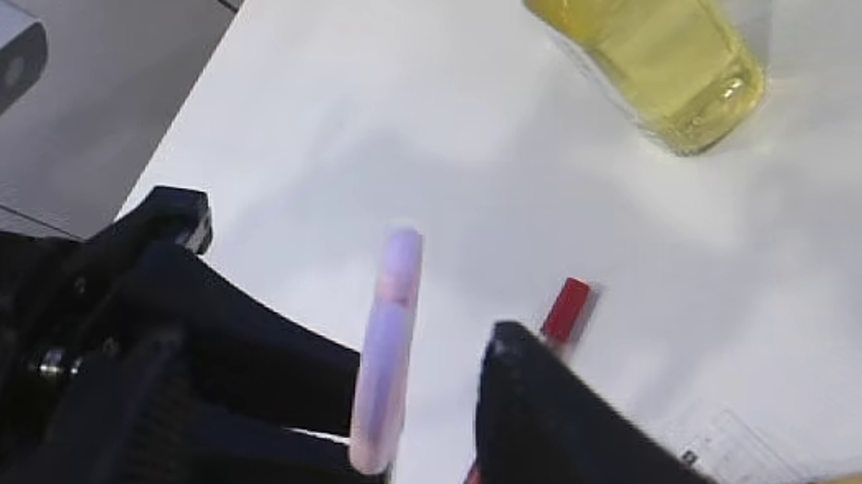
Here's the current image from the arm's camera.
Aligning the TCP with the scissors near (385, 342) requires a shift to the right.
